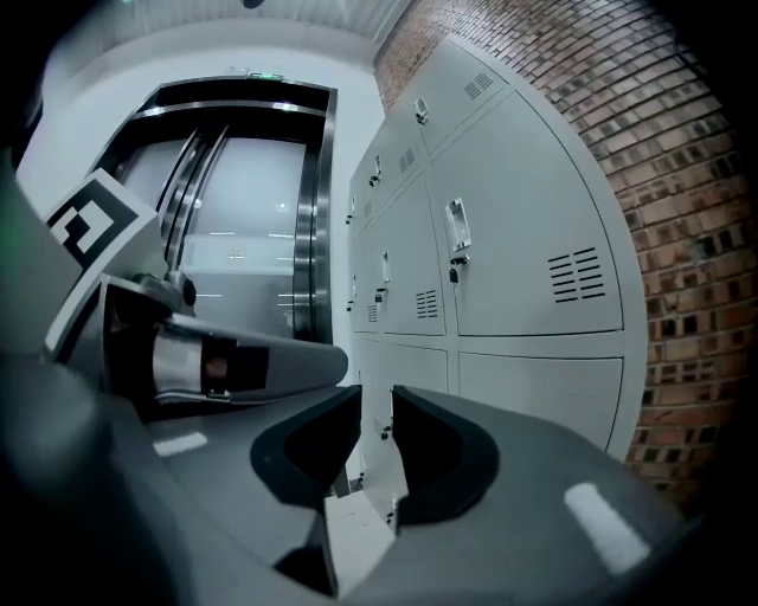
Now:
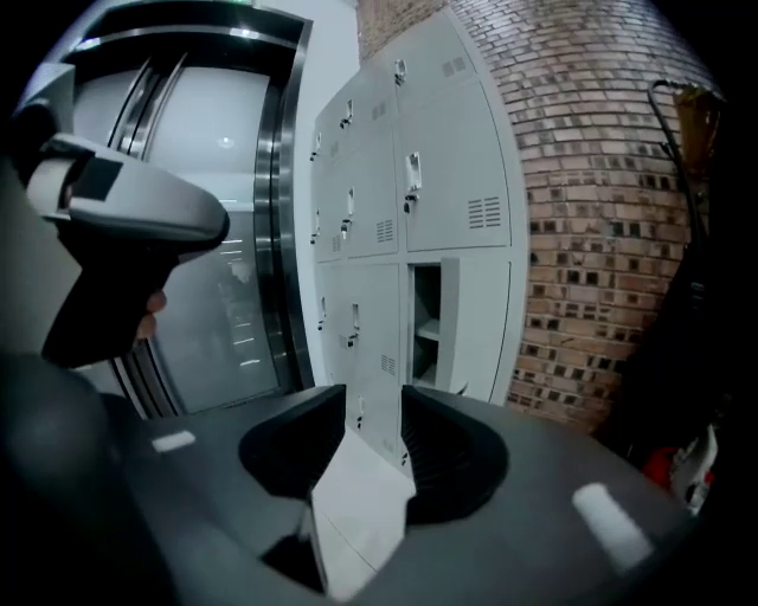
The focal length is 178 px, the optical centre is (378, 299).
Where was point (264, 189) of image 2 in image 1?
[304, 250]
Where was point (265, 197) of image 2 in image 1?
[306, 256]
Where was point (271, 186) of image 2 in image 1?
[311, 247]
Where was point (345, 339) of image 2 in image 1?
[380, 427]
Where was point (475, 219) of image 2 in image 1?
[563, 288]
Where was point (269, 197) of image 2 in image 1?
[309, 256]
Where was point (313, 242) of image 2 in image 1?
[349, 309]
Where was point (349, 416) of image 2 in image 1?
[382, 506]
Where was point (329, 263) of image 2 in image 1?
[366, 335]
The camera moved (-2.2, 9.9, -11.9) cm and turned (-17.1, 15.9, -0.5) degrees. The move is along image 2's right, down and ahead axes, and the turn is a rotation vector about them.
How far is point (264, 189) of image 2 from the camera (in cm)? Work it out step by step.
Match in image 1: (304, 250)
Lens distortion: too large to triangulate
Estimated depth ≈ 85.4 cm
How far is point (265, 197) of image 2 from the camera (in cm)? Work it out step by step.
Match in image 1: (306, 256)
Lens distortion: too large to triangulate
Estimated depth ≈ 86.6 cm
